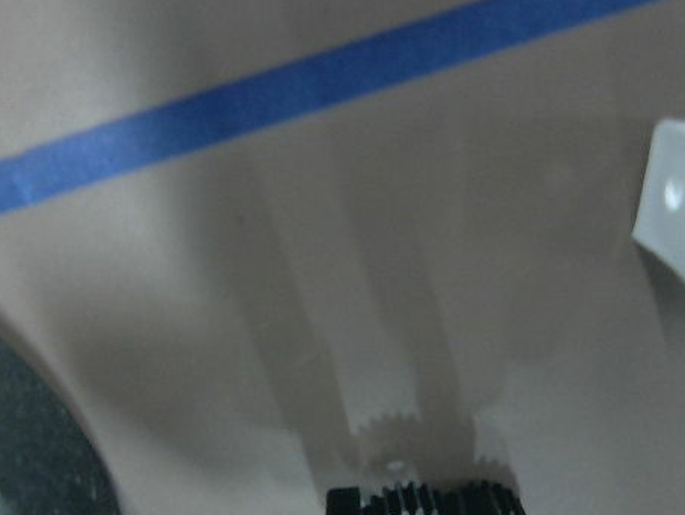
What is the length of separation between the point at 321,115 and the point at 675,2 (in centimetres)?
6.9

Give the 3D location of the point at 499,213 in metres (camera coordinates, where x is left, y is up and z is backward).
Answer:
(-0.032, 0.009, -0.141)

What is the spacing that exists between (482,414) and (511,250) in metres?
0.039

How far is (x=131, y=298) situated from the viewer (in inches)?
5.62

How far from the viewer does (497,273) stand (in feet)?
0.478

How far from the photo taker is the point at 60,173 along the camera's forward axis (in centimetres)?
13.4

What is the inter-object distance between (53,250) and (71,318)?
0.58 inches

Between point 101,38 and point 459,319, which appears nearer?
point 101,38

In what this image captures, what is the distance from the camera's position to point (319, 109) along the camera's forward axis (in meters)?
0.133

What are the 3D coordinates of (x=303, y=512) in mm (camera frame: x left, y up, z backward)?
(9, -60, -162)

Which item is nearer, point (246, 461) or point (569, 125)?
point (569, 125)

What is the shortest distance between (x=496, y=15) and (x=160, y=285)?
8.3 cm

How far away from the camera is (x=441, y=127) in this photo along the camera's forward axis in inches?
5.34

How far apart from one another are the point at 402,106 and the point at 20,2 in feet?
0.230

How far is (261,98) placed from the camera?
132 millimetres

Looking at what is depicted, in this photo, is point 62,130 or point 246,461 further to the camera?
point 246,461

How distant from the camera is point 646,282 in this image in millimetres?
148

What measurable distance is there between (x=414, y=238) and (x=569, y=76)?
0.043 metres

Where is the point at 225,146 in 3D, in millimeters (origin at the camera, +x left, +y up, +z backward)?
(22, 21, -134)

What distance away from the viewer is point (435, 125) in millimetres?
135

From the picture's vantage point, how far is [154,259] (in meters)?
0.140
